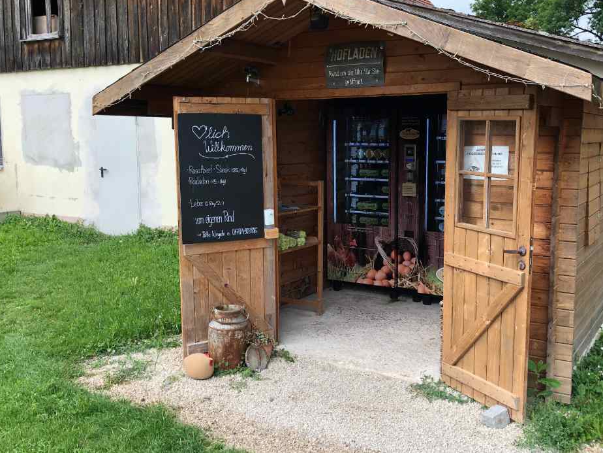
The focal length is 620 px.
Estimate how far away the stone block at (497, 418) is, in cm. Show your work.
Endpoints: (480, 416), (510, 416)
Physical size ≈ 20.1 cm
Size in the image = 510 - 480 = 30 px
Distance = focal length × physical size / size in the image = 620 × 20.1 / 30 = 415.4 cm
